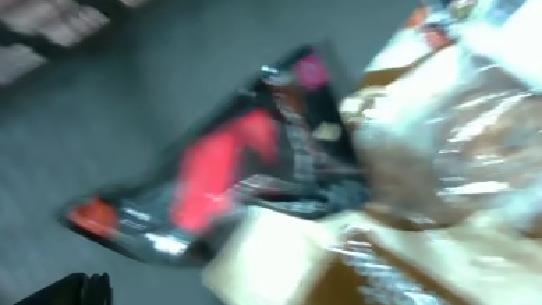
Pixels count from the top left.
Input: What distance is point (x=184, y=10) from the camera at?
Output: 22.5 centimetres
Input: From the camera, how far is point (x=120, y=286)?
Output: 25.7 centimetres
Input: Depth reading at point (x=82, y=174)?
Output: 24.9 centimetres
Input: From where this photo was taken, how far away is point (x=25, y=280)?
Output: 26.2 centimetres
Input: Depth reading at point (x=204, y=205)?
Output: 23.7 centimetres
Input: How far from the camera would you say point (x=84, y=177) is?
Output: 25.0 centimetres
